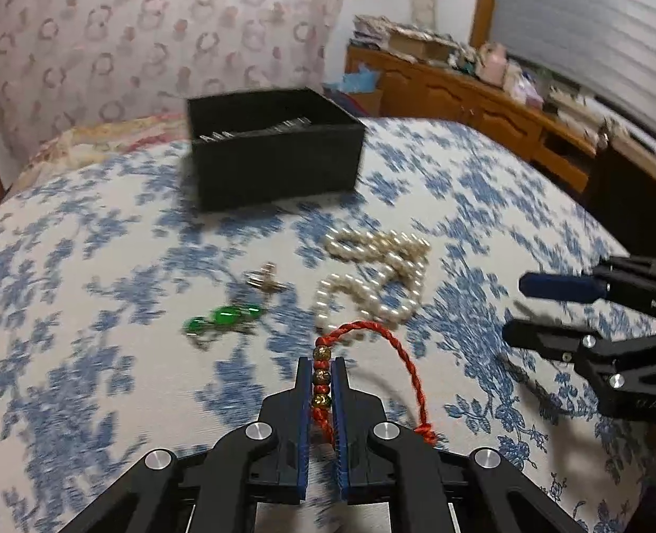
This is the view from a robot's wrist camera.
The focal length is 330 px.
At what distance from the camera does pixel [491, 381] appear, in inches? 5.8 inches, roughly.
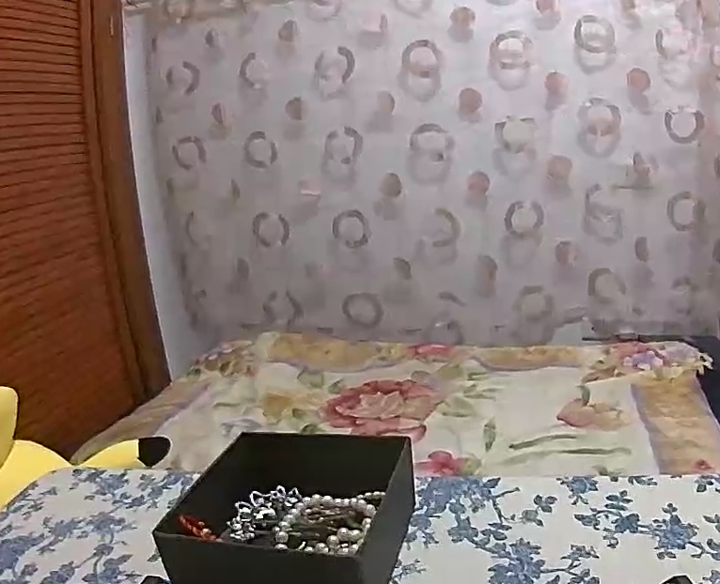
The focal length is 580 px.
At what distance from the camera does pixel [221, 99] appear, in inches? 87.4 inches, roughly.
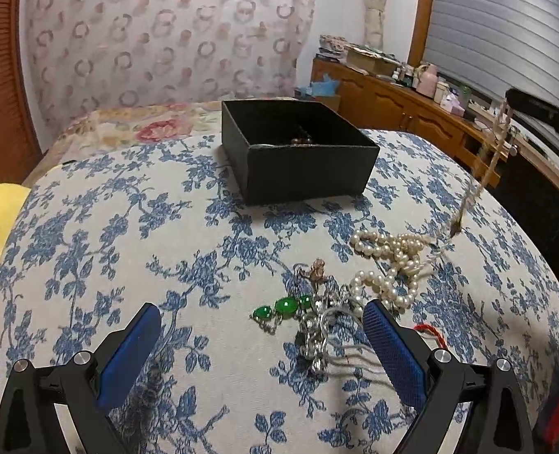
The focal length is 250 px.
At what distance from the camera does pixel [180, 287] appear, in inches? 6.0 inches, roughly.
